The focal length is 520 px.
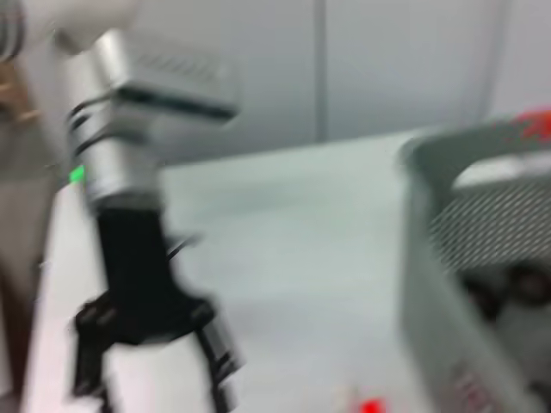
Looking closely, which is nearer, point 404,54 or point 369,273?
point 369,273

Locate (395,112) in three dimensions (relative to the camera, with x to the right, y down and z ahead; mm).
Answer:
(164, -140, 750)

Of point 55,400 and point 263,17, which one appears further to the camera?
point 263,17

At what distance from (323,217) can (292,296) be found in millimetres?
131

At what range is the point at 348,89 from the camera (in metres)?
0.715

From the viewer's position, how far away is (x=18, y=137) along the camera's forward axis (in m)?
2.046

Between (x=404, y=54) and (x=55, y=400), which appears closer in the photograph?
(x=55, y=400)

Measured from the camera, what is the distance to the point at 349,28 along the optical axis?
658 mm

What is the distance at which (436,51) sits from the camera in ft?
2.279

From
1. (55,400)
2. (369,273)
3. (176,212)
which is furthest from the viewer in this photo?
(176,212)

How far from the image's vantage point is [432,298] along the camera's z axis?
0.348 meters

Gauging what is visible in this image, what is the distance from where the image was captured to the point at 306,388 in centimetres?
45.1

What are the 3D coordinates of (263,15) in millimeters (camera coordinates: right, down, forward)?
(-20, -234, 632)

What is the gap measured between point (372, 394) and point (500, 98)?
439 millimetres

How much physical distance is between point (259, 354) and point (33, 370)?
0.207 meters

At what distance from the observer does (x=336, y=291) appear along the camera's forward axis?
0.536m

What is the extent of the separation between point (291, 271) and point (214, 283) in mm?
83

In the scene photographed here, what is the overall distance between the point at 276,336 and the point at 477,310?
0.627 feet

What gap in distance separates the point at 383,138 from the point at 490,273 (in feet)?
0.996

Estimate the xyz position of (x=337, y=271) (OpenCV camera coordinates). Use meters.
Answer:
(0.061, 0.066, 0.558)

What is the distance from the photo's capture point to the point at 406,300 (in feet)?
1.375

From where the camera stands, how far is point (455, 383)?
13.15 inches

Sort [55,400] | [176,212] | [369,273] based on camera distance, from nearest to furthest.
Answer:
[55,400], [369,273], [176,212]
